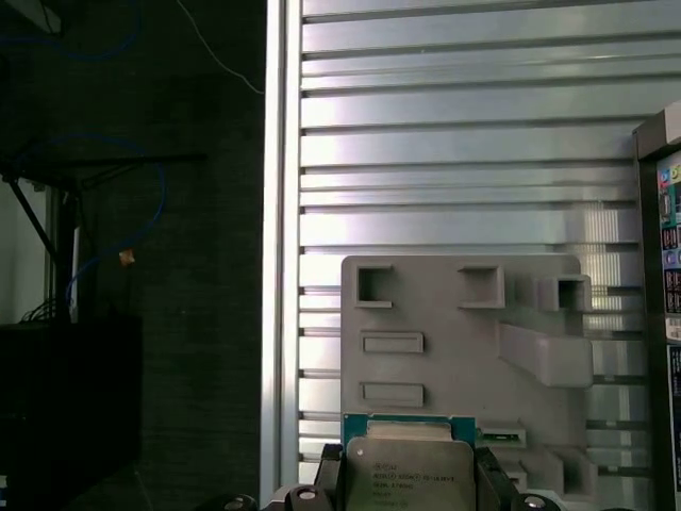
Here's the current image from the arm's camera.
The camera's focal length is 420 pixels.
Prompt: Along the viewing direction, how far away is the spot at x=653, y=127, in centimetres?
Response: 34.8 cm

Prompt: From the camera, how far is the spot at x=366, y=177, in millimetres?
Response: 414 mm

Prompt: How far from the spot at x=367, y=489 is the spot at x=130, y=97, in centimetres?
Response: 162.0 cm

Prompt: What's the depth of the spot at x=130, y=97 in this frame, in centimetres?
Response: 144.0 cm

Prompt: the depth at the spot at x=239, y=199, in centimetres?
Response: 138.4 cm

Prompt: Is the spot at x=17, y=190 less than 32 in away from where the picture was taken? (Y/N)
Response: N

